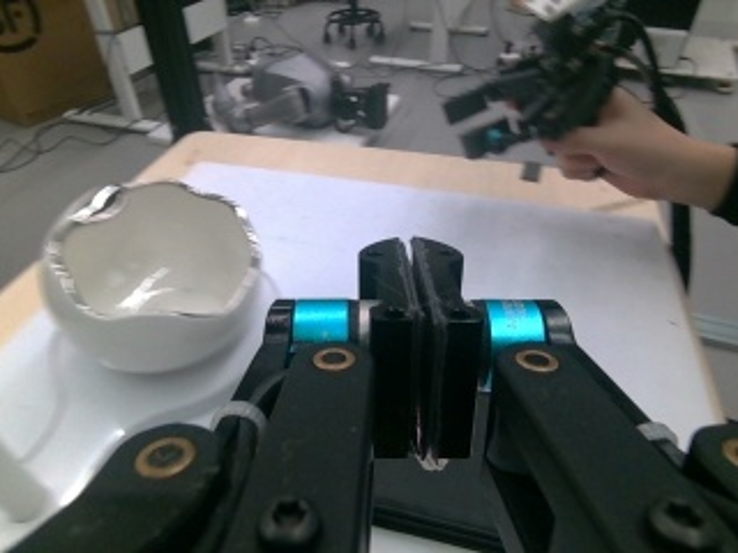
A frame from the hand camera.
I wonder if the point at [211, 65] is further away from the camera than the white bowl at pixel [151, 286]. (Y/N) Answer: Y.
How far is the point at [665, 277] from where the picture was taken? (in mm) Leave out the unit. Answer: 429
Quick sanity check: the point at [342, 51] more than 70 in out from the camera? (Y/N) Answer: Y.
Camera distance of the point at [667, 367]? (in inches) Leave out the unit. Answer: 14.0
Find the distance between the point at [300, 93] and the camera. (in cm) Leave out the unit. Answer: 186.2
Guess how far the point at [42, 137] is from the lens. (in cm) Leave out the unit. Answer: 208.4
